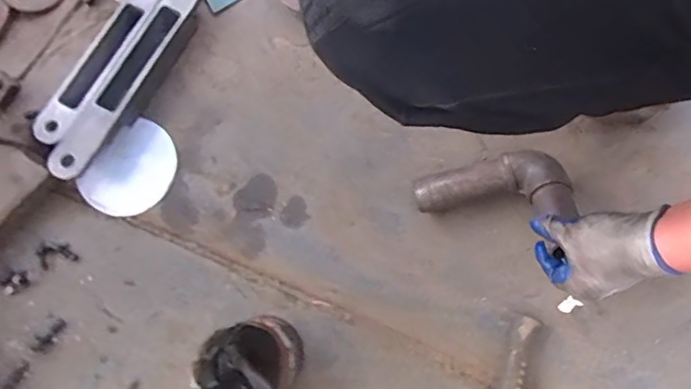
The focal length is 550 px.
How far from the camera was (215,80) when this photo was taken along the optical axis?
0.79 metres

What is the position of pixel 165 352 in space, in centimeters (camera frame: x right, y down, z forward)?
(-21.7, 19.3, 75.6)

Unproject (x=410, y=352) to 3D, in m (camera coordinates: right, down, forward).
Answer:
(0.085, 0.195, 0.704)

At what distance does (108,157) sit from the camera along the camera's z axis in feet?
2.58

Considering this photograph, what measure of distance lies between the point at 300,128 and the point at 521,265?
13.71 inches

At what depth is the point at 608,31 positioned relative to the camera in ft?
1.02

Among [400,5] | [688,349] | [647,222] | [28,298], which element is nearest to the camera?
[400,5]

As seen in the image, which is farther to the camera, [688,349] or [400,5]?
[688,349]

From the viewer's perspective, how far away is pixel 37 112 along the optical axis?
782 millimetres

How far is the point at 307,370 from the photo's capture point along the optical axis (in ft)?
2.38

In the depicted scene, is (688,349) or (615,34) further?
(688,349)

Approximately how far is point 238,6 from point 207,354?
0.47 m

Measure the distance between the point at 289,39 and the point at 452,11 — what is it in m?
0.51

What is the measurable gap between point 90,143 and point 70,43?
0.568 feet

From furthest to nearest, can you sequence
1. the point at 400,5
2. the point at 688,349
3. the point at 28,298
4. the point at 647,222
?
the point at 28,298 > the point at 688,349 > the point at 647,222 > the point at 400,5

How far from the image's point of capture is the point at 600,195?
0.69m

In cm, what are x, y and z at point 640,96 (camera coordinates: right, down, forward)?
(21.2, -6.9, 36.1)

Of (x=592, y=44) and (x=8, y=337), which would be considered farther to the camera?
(x=8, y=337)

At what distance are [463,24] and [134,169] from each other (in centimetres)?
58.6

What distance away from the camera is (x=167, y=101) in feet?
2.59

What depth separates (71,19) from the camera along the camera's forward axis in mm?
821

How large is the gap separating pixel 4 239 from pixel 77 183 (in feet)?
0.38

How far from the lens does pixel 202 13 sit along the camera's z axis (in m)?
0.79
